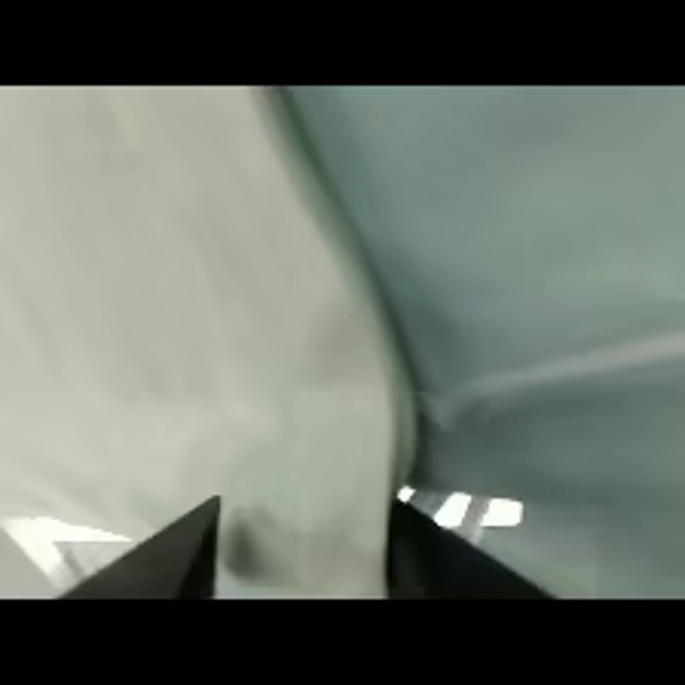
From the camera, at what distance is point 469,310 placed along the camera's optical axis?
0.445 feet

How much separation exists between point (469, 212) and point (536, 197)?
0.042 ft

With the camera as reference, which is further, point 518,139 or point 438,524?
point 438,524

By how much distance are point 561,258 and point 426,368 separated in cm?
3.4

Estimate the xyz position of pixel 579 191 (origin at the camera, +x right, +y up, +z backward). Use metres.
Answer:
(0.048, 0.032, -0.120)

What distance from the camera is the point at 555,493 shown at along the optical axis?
14.7cm

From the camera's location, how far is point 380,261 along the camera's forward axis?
0.455ft

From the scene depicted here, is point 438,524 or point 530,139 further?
point 438,524

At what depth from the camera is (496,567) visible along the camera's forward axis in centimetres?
14.5

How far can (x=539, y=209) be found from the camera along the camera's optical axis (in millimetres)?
125

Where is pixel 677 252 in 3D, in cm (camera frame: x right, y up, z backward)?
(6.3, 2.1, -11.7)

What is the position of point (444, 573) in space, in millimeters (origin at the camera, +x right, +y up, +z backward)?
(30, -40, -144)

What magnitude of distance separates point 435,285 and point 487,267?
1.1 centimetres

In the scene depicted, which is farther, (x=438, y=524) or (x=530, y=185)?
(x=438, y=524)

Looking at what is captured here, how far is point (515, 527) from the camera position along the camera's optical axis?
158mm

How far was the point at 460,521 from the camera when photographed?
0.165m

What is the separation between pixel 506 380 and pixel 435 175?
4.2 cm

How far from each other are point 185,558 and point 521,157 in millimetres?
104

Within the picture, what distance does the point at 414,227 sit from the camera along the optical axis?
0.134m

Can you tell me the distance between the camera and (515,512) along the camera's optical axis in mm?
156
